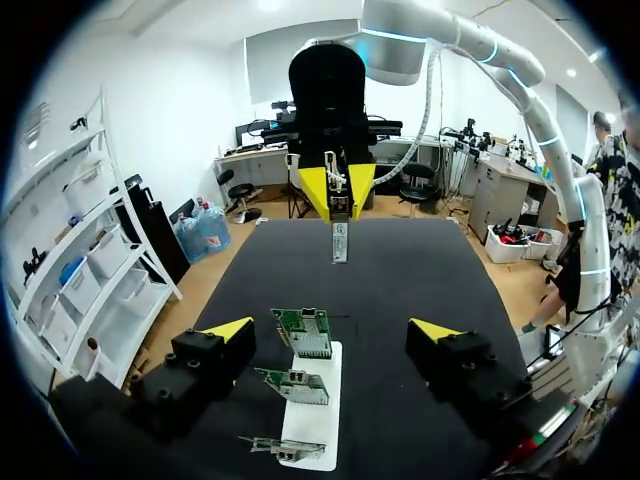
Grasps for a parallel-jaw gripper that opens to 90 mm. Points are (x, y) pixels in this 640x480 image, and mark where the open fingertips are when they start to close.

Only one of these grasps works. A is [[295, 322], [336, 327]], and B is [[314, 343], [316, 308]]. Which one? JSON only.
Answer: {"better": "B", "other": "finger_hits_object"}

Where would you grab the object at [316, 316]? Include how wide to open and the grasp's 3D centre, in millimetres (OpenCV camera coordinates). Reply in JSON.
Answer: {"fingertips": [[266, 324], [336, 326]], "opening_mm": 88, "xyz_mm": [-36, 99, 240]}

